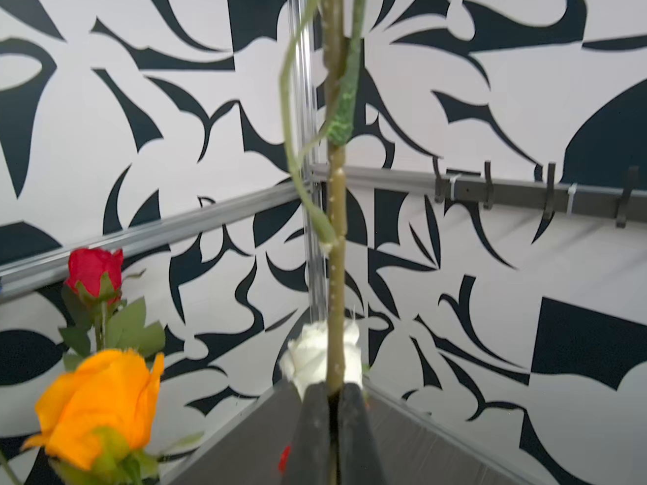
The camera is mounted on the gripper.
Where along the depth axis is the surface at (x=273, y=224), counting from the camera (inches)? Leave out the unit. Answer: 29.1
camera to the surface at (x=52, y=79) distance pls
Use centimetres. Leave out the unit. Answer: 40.2
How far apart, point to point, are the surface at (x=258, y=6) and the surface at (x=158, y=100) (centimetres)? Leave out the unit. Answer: 26.7
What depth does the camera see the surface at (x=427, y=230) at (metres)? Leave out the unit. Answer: 0.627
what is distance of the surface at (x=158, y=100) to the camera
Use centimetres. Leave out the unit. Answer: 50.1
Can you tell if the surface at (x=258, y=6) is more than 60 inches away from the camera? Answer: no
